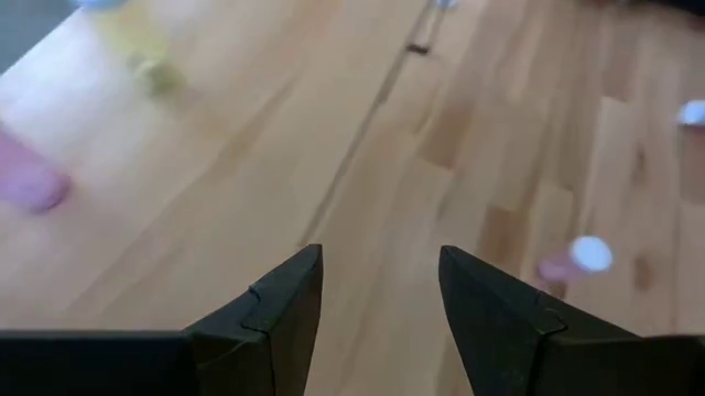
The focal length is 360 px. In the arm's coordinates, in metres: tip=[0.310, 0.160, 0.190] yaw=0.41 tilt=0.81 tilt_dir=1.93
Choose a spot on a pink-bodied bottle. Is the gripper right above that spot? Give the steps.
Pink-bodied bottle: pixel (35, 185)
Going straight down, the gripper lands at: (356, 332)
Error right in the image ≈ -0.149 m
Error up in the image ≈ 0.043 m
Image right, in the arm's axes = (cos(yaw), sin(yaw)) = (cos(0.41), sin(0.41)) = (0.917, 0.399)
Image up, in the arm's axes = (-sin(yaw), cos(yaw)) = (-0.399, 0.917)
Move = error right × image right + error up × image up = -0.149 × (0.917, 0.399) + 0.043 × (-0.399, 0.917) = (-0.154, -0.020) m
Target = tip + move = (0.310, 0.160) + (-0.154, -0.020) = (0.156, 0.140) m
Distance to move = √((-0.154)² + (-0.020)²) = 0.155 m
Lined up (within 0.02 m)? 0.155 ≥ 0.02, so no
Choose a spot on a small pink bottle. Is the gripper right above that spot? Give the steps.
Small pink bottle: pixel (584, 260)
Going straight down, the gripper lands at: (356, 332)
Error right in the image ≈ 0.168 m
Error up in the image ≈ 0.045 m
Image right, in the arm's axes = (cos(yaw), sin(yaw)) = (cos(0.41), sin(0.41)) = (0.917, 0.399)
Image up, in the arm's axes = (-sin(yaw), cos(yaw)) = (-0.399, 0.917)
Move = error right × image right + error up × image up = 0.168 × (0.917, 0.399) + 0.045 × (-0.399, 0.917) = (0.136, 0.108) m
Target = tip + move = (0.310, 0.160) + (0.136, 0.108) = (0.446, 0.268) m
Distance to move = √(0.136² + 0.108²) = 0.174 m
Lined up (within 0.02 m)? 0.174 ≥ 0.02, so no
